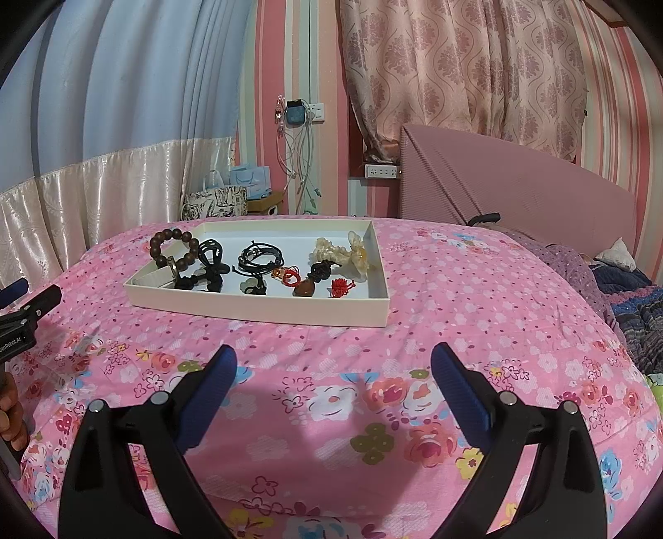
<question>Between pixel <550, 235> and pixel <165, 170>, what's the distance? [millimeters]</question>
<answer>1667mm</answer>
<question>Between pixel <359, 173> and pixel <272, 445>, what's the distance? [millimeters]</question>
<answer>1132mm</answer>
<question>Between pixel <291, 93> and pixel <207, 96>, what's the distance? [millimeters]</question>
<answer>387mm</answer>
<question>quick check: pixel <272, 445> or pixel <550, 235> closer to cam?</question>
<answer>pixel <272, 445></answer>
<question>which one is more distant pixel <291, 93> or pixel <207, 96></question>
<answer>pixel <291, 93></answer>
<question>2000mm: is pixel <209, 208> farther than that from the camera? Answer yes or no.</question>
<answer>no</answer>
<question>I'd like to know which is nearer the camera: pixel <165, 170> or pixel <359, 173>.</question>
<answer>pixel <165, 170></answer>
